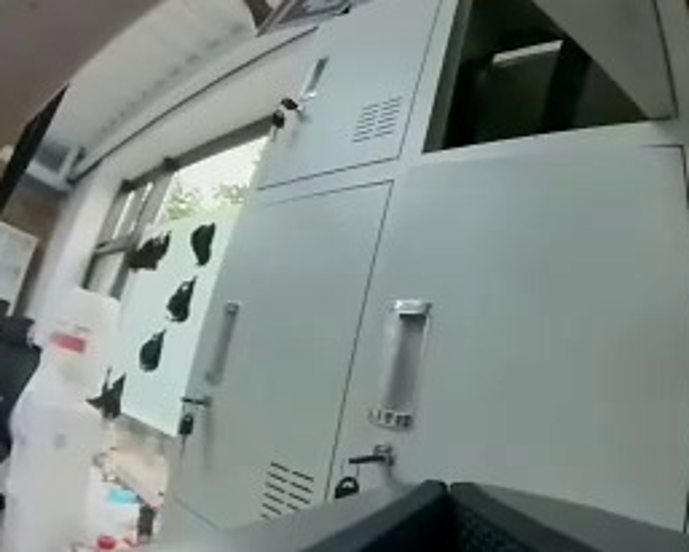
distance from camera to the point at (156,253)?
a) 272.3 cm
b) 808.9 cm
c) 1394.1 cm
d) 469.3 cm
a
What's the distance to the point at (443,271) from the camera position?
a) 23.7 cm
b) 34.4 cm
b
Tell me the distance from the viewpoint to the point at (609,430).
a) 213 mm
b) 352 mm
a
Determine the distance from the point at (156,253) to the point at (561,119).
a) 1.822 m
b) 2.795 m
b
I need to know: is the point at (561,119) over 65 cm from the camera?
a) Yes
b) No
b
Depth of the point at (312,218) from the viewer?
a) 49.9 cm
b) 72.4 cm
a
